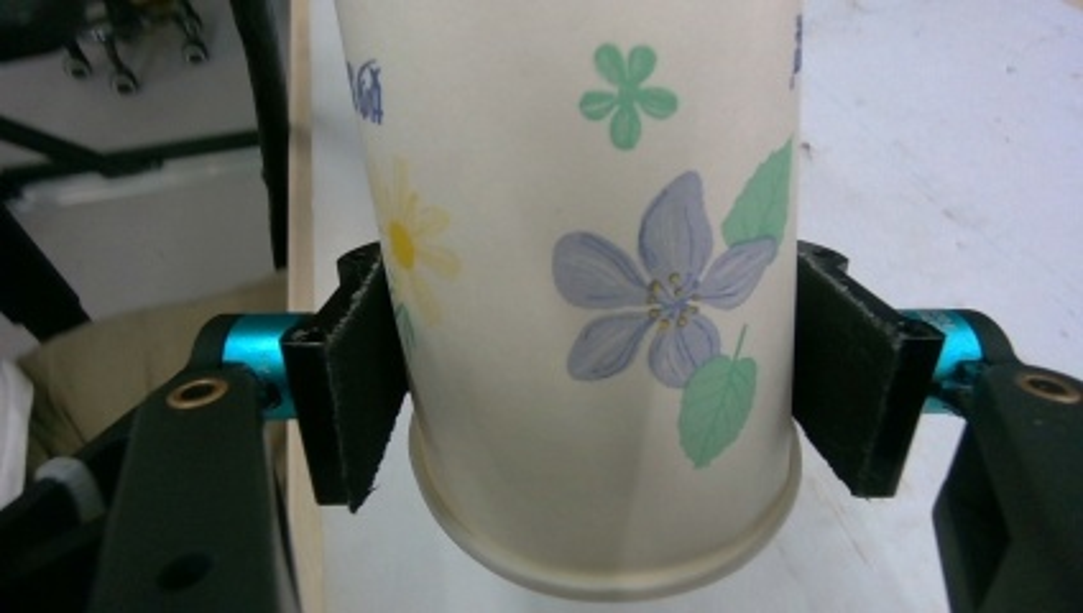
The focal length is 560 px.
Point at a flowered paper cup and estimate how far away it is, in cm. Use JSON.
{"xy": [581, 123], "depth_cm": 6.3}
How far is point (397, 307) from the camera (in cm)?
8.7
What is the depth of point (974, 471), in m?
0.066
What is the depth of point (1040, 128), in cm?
29.5
